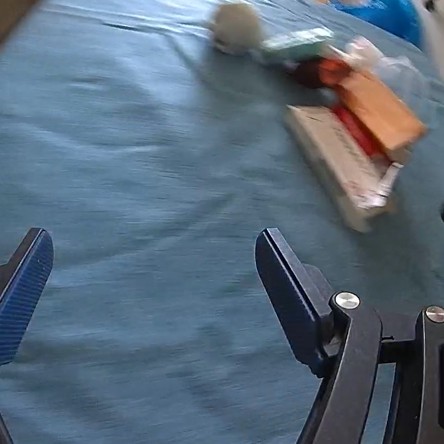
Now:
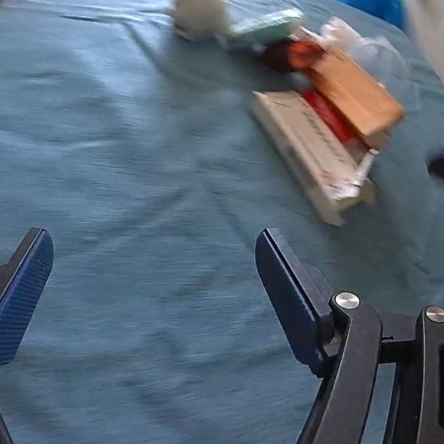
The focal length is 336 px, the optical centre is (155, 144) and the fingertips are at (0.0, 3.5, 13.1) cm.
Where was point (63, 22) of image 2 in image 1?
[104, 29]
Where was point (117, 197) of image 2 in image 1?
[167, 200]
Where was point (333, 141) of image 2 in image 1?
[359, 154]
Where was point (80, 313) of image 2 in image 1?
[134, 308]
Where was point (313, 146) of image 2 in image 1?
[342, 159]
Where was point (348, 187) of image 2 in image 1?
[374, 197]
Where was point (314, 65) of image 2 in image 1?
[342, 82]
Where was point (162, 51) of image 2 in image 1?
[201, 63]
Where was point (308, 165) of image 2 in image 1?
[338, 176]
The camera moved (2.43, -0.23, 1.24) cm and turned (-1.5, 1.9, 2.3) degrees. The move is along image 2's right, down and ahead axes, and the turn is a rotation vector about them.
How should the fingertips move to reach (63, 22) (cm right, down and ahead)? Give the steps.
Same point in image 1: (104, 29)
Lens distortion: too large to triangulate
Depth by eye ≈ 31.4 cm
Right of the camera ≈ -9.2 cm
Down from the camera ≈ -12.4 cm
From the fingertips = (right, down, depth) - fingertips = (-9.2, -12.4, 31.4) - (0.0, 3.5, 13.1) = (-9.2, -15.9, 18.3) cm
If I closed now, would that point be between the fingertips? no
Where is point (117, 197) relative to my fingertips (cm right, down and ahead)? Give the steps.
Same point in image 1: (167, 200)
Lens distortion: small
Corrected for the turn = (167, 200) rotated by (1.5, -1.9, -2.3) degrees = (158, 191)
Parallax in x = 158 - 117 = 41 px
Pixels from centre = 158 - 155 = 3 px
Depth = (focal length × move right - pixels from centre × move ahead) / parallax = (336 × 2.43 - 3 × 1.24) / 41 = (816.48 - 3.72) / 41 = 812.76 / 41 = 19.8 cm
Right of the camera = (x - centre x) × depth / focal length = (117 - 155) × 19.8 / 336 = -2.2 cm
Down from the camera = (y - centre y) × depth / focal length = (197 - 144) × 19.8 / 336 = 3.1 cm
From the fingertips = (right, down, depth) - fingertips = (-2.2, 3.1, 19.8) - (0.0, 3.5, 13.1) = (-2.2, -0.4, 6.7) cm
If I closed now, would that point be between the fingertips? no
